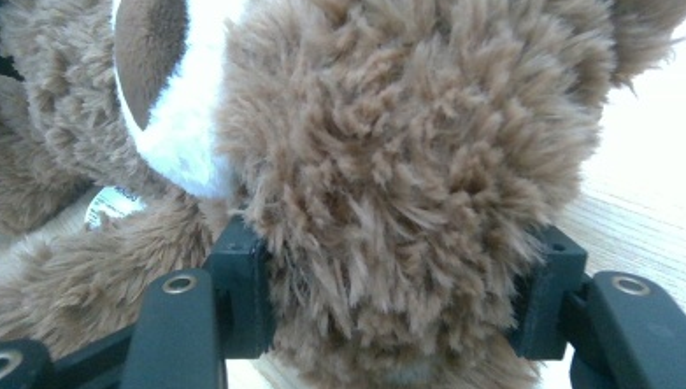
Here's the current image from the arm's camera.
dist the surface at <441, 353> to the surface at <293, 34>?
About 0.071 m.
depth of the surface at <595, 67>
About 0.069 m.
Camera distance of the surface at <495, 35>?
About 0.067 m.
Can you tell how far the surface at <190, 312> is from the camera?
About 0.061 m.
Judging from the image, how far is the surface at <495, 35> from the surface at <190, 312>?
About 0.070 m.
